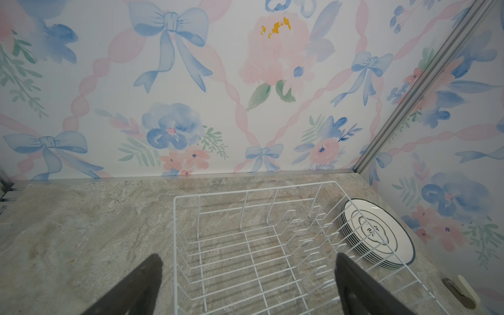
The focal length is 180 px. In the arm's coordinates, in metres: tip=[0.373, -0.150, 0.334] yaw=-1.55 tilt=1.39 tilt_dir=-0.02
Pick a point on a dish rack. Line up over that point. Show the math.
Dish rack: at (258, 242)
Where the gripper would land: below the image
Offset right in the image: about 0.098 m
Offset up in the image: about 0.199 m
Image right, in the arm's axes = (cos(yaw), sin(yaw)) = (cos(-1.55), sin(-1.55)) = (0.021, -1.000)
Image up, in the arm's axes = (-sin(yaw), cos(yaw)) = (1.000, 0.021)
Move = offset right * image right + offset up * image up = 0.098 * (0.021, -1.000) + 0.199 * (1.000, 0.021) = (0.201, -0.094) m
Goal = tip + move = (0.373, -0.150) + (0.201, -0.094) = (0.574, -0.244) m
Distance to move = sqrt(0.201^2 + (-0.094)^2) = 0.222 m
Lined up before the move (within 0.02 m)? 0.222 >= 0.02, so no
